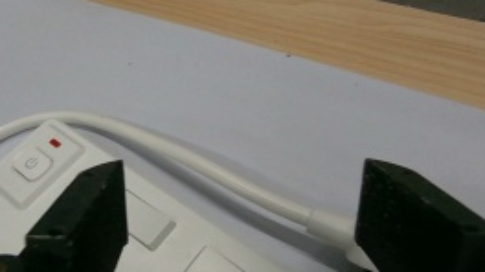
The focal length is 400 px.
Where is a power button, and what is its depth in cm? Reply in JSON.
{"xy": [32, 164], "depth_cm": 17.8}
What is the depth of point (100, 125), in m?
0.212
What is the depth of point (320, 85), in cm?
22.0
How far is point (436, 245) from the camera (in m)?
0.073
